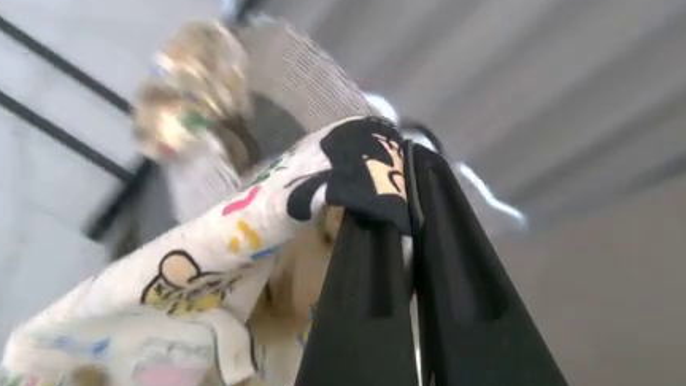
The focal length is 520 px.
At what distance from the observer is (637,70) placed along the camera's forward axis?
4.321 ft

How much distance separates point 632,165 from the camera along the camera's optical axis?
5.130 ft

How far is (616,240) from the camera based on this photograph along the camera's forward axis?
1299 millimetres

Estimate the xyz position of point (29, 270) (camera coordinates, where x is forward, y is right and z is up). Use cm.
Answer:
(86.1, -52.1, -12.9)

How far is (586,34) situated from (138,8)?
1.13 m

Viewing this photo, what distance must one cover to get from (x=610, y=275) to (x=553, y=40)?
0.62 meters

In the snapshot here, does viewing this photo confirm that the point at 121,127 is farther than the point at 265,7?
No

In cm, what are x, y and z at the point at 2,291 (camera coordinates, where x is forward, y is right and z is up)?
(82.9, -54.5, -15.7)

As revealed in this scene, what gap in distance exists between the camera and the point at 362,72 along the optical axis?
1.51 m

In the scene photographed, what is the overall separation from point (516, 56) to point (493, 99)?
0.16 meters

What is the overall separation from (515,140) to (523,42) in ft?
1.17

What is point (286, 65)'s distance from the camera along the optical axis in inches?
34.50

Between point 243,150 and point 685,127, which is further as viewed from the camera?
point 685,127

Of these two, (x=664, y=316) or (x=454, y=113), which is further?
(x=454, y=113)

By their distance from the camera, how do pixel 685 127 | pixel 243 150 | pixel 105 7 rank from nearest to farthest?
pixel 243 150
pixel 105 7
pixel 685 127

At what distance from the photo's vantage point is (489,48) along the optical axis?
1.37m

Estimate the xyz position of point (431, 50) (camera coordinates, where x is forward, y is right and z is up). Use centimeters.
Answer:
(142.8, 24.9, 40.4)

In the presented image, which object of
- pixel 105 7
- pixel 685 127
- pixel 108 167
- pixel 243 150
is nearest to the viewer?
pixel 243 150

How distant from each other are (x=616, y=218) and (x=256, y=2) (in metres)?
1.14

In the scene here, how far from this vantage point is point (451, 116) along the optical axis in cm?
158.0

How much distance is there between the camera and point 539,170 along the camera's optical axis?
5.482 feet

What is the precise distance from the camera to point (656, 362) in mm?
1046

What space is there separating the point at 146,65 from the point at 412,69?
2.386 ft
